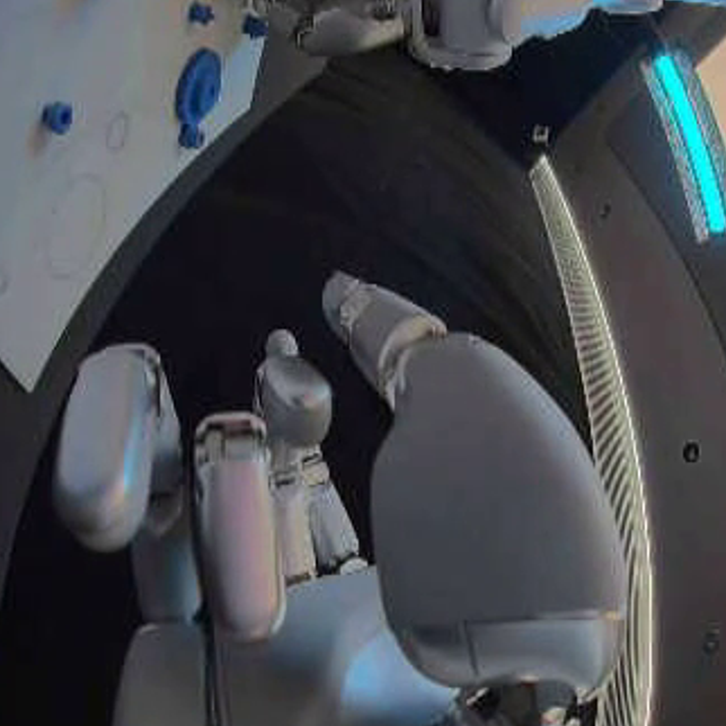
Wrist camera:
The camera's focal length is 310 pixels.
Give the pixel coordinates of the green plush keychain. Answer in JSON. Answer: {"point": null}
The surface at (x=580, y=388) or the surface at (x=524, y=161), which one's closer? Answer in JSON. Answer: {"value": "surface at (x=580, y=388)"}
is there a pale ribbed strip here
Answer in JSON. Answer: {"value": true}
